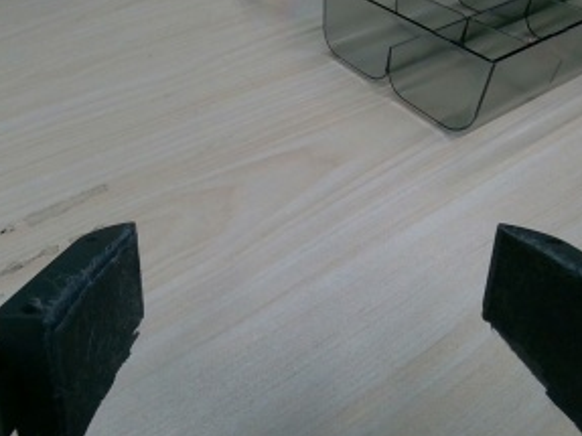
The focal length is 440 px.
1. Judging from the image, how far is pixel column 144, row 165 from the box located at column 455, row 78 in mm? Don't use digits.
one hundred fifty-nine millimetres
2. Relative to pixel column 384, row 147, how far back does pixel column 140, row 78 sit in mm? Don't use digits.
forty-eight millimetres
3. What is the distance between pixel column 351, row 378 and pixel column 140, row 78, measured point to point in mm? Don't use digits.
two hundred twenty-two millimetres
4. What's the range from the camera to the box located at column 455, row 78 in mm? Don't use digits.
two hundred fifteen millimetres
